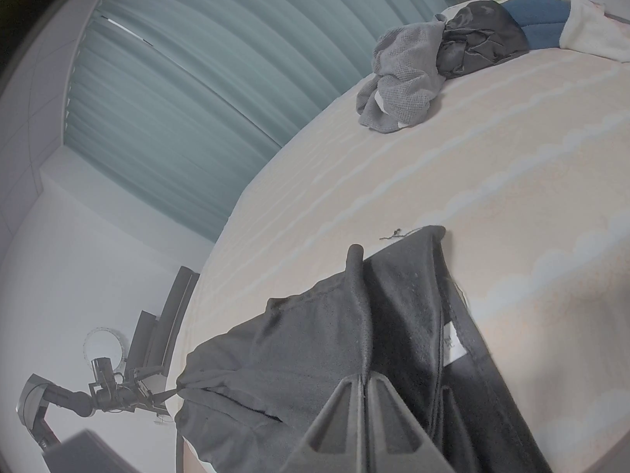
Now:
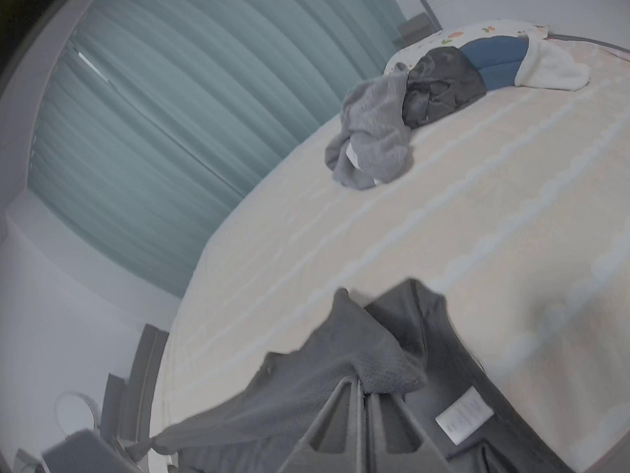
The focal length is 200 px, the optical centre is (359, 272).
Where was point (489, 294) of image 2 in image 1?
[487, 230]
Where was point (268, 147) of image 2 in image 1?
[308, 98]
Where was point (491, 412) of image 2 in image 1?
[464, 351]
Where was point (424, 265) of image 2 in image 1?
[428, 199]
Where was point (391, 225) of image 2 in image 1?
[405, 164]
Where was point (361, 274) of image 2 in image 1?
[368, 207]
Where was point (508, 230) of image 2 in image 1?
[521, 171]
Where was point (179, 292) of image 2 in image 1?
[214, 236]
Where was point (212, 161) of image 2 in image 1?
[250, 111]
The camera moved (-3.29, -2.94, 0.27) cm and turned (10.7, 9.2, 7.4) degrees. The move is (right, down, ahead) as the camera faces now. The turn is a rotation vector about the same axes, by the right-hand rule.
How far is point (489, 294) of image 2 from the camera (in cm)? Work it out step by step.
Match in image 1: (487, 230)
Lens distortion: too large to triangulate
Depth by eye ≈ 12.8 cm
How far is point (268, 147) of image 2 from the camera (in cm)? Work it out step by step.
Match in image 1: (308, 98)
Lens distortion: too large to triangulate
Depth by eye ≈ 117.4 cm
